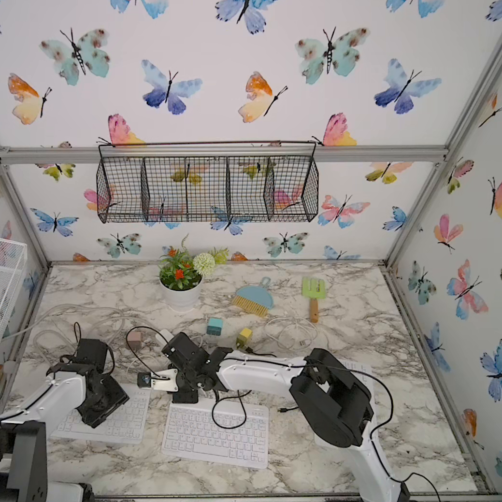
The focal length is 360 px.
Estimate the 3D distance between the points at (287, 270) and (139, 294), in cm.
49.6
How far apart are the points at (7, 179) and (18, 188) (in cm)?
5.5
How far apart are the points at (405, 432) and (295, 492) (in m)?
0.31
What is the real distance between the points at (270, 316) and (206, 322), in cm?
19.3
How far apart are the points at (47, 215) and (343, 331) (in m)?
0.96
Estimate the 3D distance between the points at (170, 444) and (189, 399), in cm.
11.4
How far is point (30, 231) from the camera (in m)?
1.15
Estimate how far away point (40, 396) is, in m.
0.54
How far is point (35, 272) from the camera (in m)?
1.24
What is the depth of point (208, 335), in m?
1.04
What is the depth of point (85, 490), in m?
0.66
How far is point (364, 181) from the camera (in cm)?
104.5
